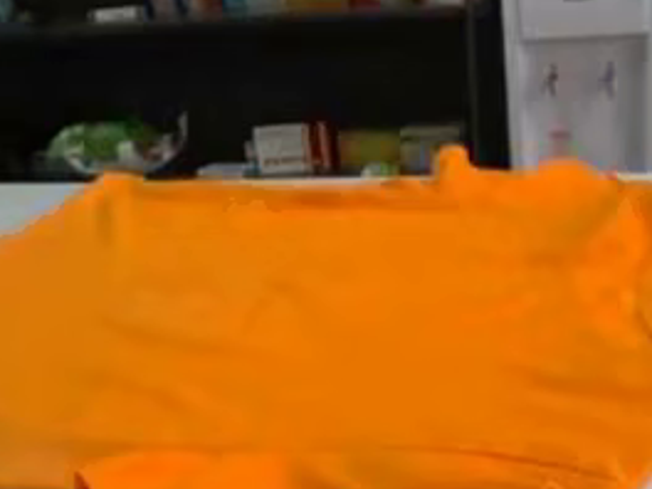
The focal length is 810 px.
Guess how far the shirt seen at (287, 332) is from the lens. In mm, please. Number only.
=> 451
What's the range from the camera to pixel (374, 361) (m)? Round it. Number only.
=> 0.41
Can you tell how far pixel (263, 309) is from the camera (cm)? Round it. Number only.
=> 48
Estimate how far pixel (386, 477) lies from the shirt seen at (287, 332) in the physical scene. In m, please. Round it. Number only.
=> 0.16
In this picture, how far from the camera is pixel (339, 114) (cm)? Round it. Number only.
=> 206
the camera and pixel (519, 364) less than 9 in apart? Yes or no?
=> No
